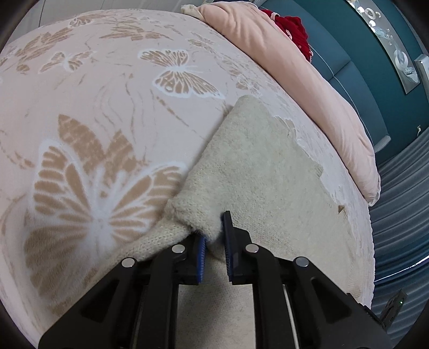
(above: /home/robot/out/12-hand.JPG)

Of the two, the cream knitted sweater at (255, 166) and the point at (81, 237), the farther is the cream knitted sweater at (255, 166).
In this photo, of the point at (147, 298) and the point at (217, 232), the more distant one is the point at (217, 232).
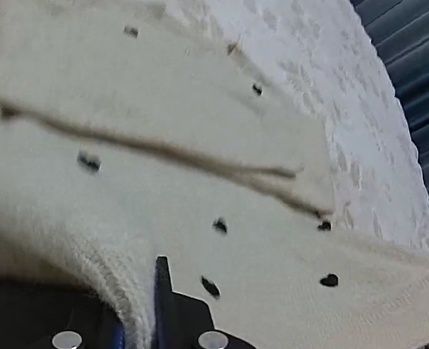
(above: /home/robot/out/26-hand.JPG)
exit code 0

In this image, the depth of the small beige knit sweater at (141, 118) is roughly thirty-eight centimetres.
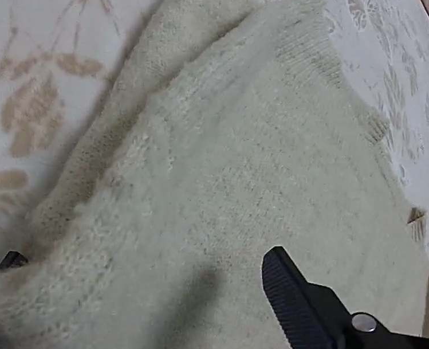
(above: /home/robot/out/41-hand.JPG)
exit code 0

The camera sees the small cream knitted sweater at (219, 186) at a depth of seventeen centimetres.
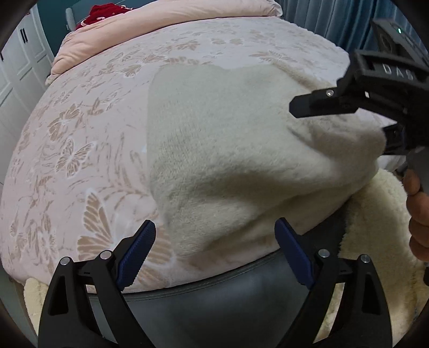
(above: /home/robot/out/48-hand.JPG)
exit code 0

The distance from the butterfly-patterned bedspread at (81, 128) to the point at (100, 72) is thirty-two centimetres.
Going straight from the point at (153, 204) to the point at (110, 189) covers seven centimetres.
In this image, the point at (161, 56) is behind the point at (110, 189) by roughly nineteen centimetres.
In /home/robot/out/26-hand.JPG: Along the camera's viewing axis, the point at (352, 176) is seventy-two centimetres out.
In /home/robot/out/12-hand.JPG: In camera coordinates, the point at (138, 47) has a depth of sixteen centimetres.
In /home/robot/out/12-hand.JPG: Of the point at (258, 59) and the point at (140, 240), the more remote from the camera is the point at (258, 59).
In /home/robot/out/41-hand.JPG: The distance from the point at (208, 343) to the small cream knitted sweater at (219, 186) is eight centimetres.
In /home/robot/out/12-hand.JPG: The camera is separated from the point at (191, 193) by eleven centimetres.
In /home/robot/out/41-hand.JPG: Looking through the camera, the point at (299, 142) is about twenty-one centimetres away.
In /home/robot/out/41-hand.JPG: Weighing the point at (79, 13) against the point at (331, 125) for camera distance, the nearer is the point at (79, 13).
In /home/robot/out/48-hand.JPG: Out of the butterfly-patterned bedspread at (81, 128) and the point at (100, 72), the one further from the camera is the point at (100, 72).
